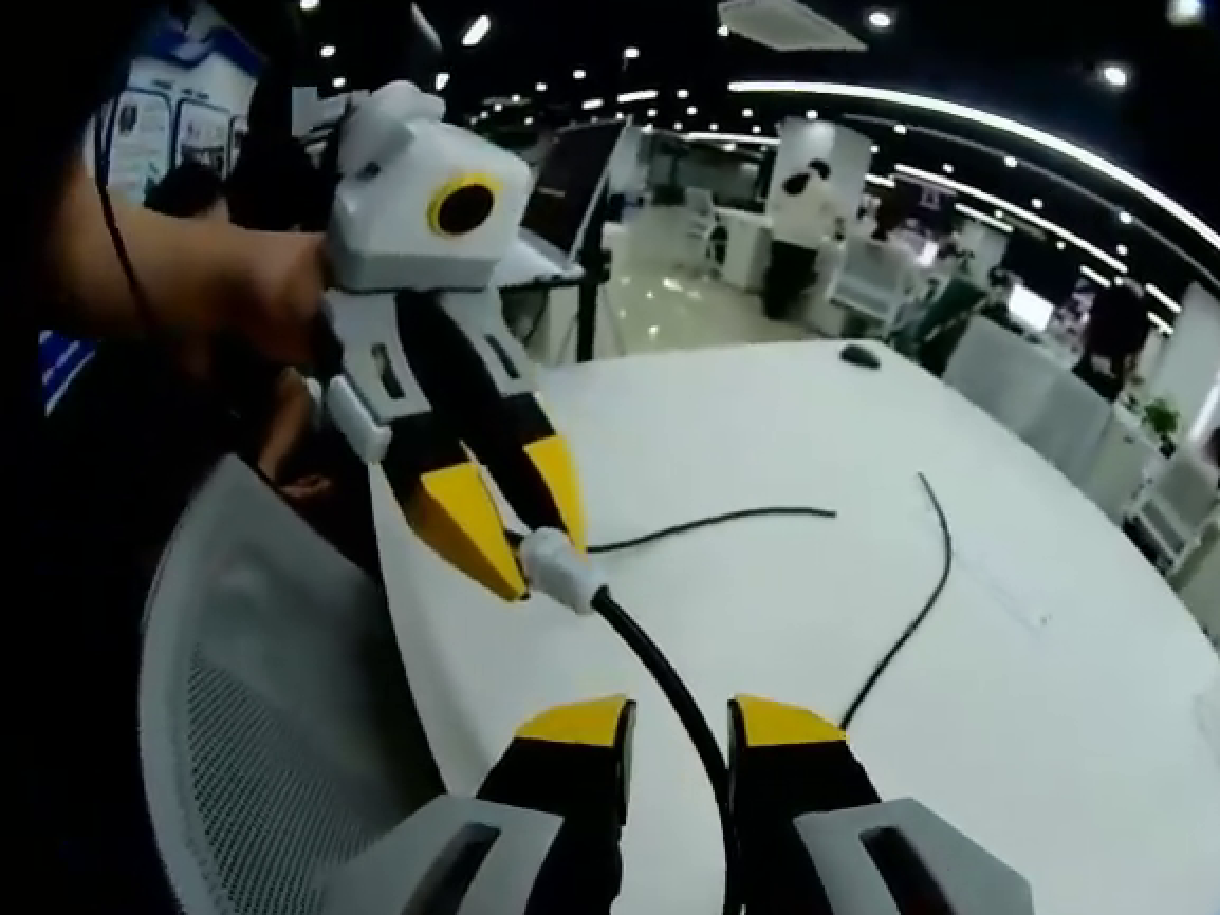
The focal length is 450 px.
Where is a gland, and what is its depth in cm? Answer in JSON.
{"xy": [561, 575], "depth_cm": 13.2}
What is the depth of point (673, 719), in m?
0.288
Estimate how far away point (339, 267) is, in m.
0.124
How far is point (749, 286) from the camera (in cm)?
379.7
